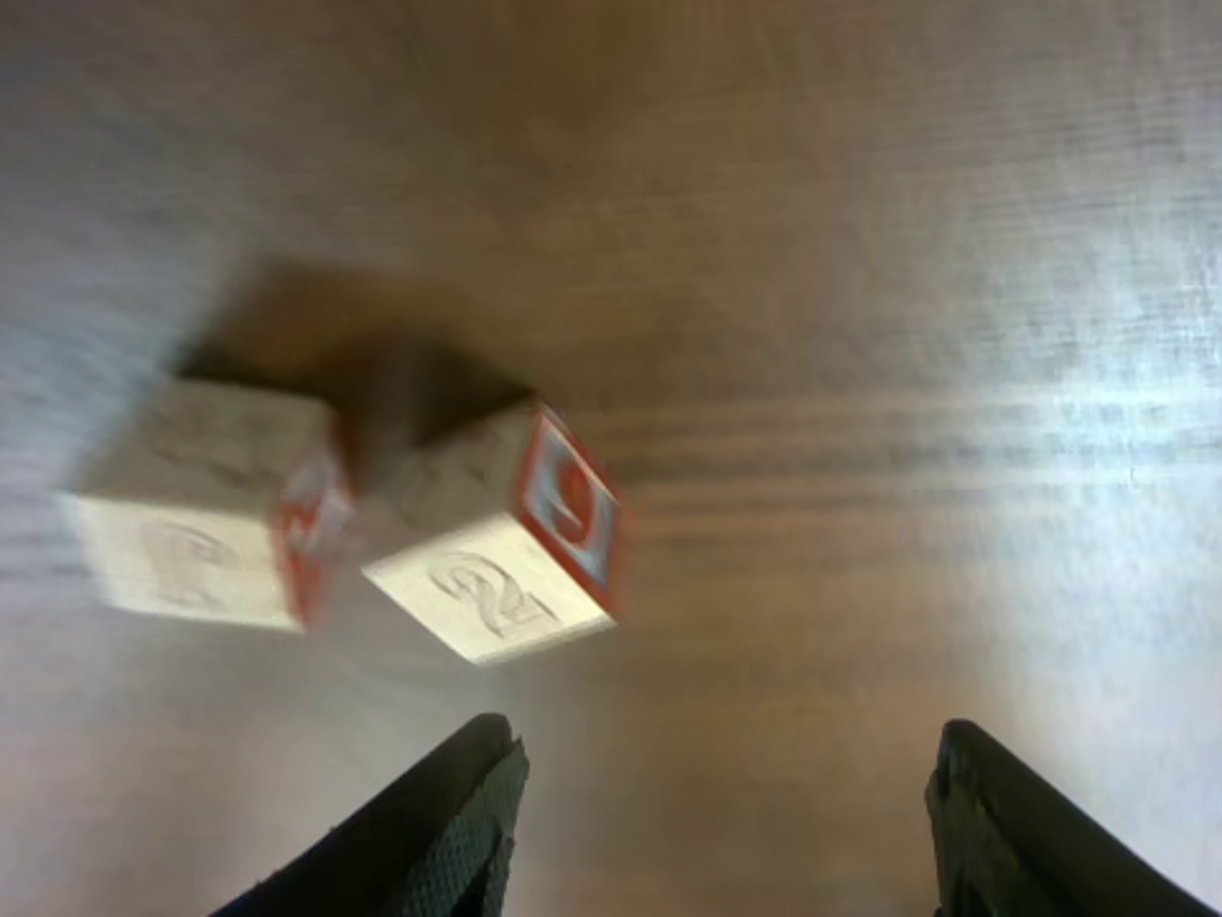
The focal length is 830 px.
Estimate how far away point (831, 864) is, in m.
0.278
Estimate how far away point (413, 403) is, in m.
0.150
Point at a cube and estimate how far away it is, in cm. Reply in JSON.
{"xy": [210, 505], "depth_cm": 13.5}
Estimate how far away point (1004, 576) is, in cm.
18.0
